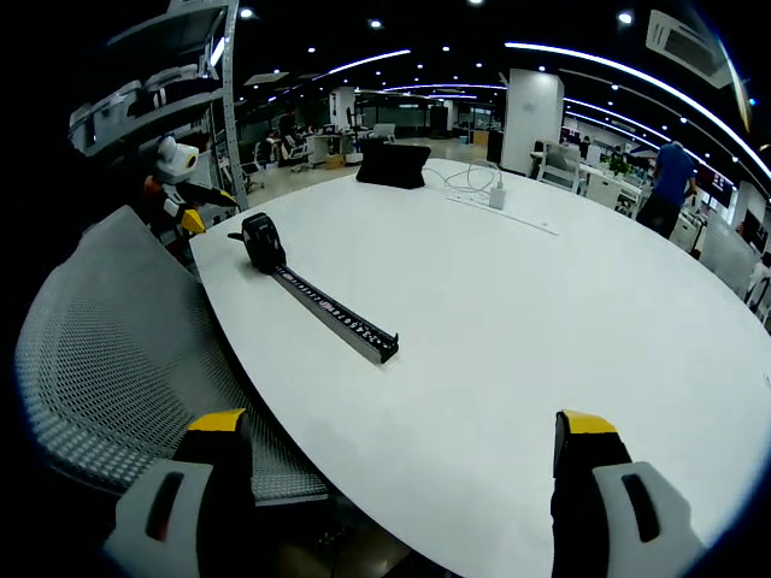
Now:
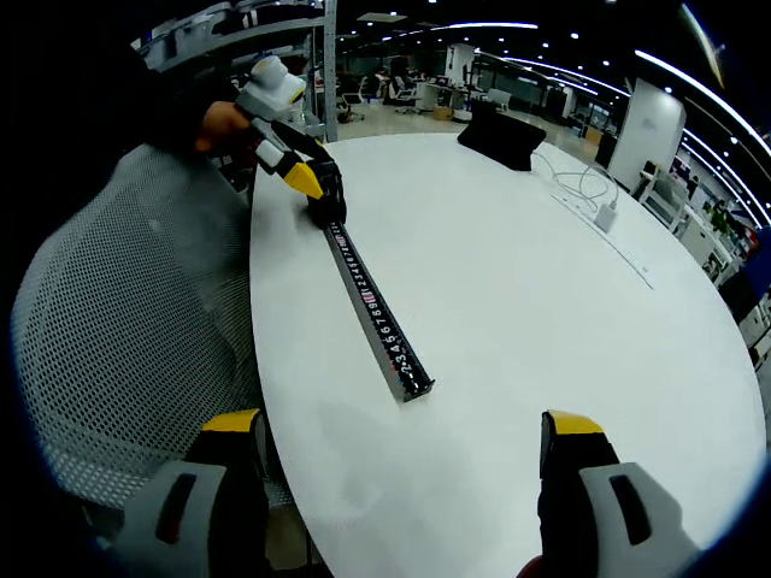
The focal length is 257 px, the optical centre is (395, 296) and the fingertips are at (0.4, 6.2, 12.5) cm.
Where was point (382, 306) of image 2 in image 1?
[339, 307]
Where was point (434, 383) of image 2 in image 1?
[398, 339]
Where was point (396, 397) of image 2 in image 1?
[375, 363]
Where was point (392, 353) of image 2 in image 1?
[359, 333]
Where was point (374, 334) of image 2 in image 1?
[340, 327]
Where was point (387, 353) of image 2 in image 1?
[355, 334]
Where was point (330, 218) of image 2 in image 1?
[274, 264]
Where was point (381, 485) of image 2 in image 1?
[382, 439]
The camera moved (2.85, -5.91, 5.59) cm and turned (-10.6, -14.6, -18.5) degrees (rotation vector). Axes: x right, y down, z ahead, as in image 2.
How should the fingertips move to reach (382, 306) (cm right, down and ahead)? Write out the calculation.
In image 1: (339, 307)
Lens distortion: small
With the camera's turn undone = (339, 307) rotated by (10.6, 14.6, 18.5) degrees = (411, 252)
Parallax in y = 252 - 306 = -54 px
Pixels from centre = 252 - 296 = -44 px
Depth = (focal length * move down - pixels from centre * move ahead) / parallax = (257 * (-5.91) - (-44) * 5.59) / (-54) = (-1518.87 - (-245.96)) / (-54) = -1272.91 / (-54) = 23.6 cm
Right of the camera = (x - centre x) * depth / focal length = (382 - 395) * 23.6 / 257 = -1.2 cm
Down from the camera = (y - centre y) * depth / focal length = (306 - 296) * 23.6 / 257 = 0.9 cm
Offset = (right, down, depth) - fingertips = (-1.2, 0.9, 23.6) - (0.4, 6.2, 12.5) = (-1.6, -5.3, 11.1) cm
Between the fingers? no
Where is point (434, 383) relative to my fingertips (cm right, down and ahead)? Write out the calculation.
In image 1: (398, 339)
Lens distortion: small
With the camera's turn undone = (398, 339) rotated by (10.6, 14.6, 18.5) degrees = (457, 302)
Parallax in y = 302 - 383 = -81 px
Pixels from centre = 302 - 296 = 6 px
Depth = (focal length * move down - pixels from centre * move ahead) / parallax = (257 * (-5.91) - 6 * 5.59) / (-81) = (-1518.87 - 33.54) / (-81) = -1552.41 / (-81) = 19.2 cm
Right of the camera: about 3.1 cm
Down from the camera: about 6.8 cm
Offset = (right, down, depth) - fingertips = (3.1, 6.8, 19.2) - (0.4, 6.2, 12.5) = (2.7, 0.6, 6.7) cm
Between the fingers? no
